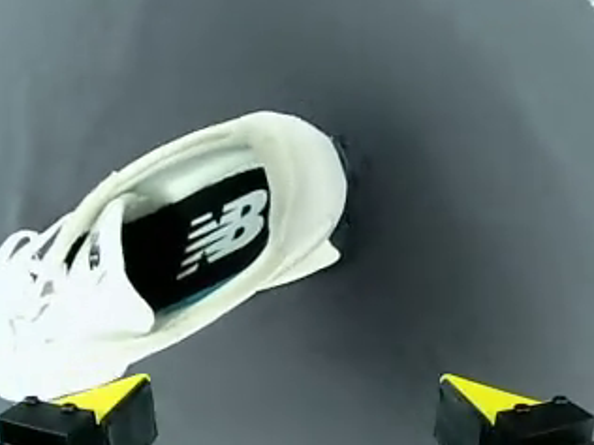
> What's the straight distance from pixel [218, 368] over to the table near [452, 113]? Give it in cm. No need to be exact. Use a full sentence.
distance from pixel [218, 368] to the table near [452, 113] is roughly 23 centimeters
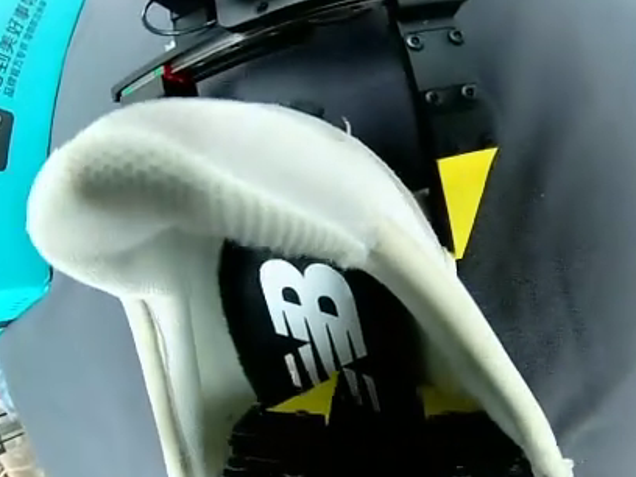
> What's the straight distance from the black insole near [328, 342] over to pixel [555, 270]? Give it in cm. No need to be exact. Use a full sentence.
distance from the black insole near [328, 342] to pixel [555, 270] is roughly 10 centimeters
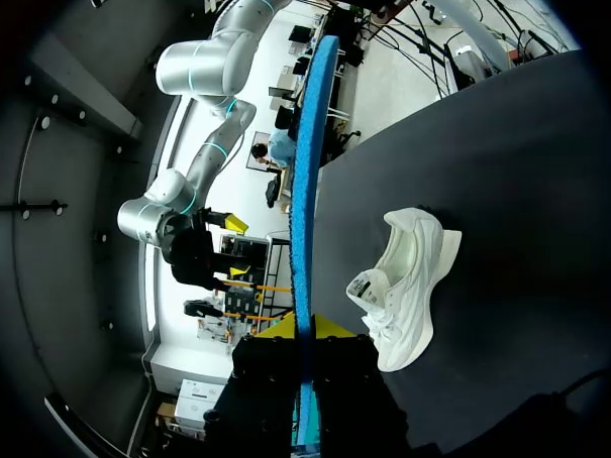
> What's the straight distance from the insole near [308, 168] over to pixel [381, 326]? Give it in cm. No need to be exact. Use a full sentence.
distance from the insole near [308, 168] to pixel [381, 326] is roughly 31 centimeters
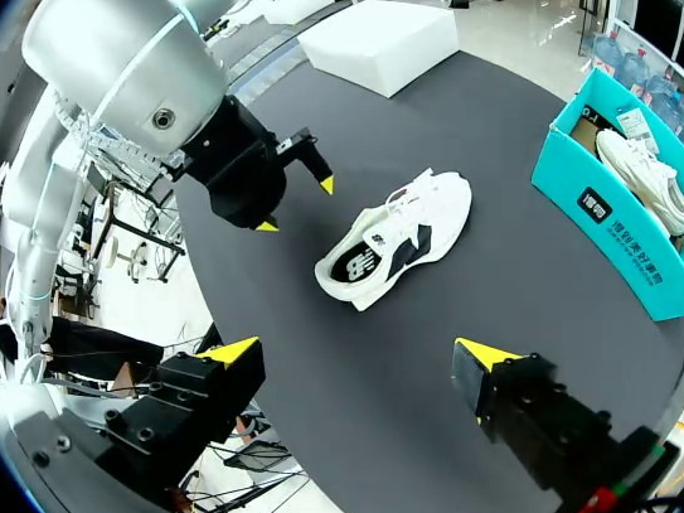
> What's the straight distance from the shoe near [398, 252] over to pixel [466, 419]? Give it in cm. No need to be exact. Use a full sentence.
distance from the shoe near [398, 252] to pixel [466, 419] is roughly 29 centimeters
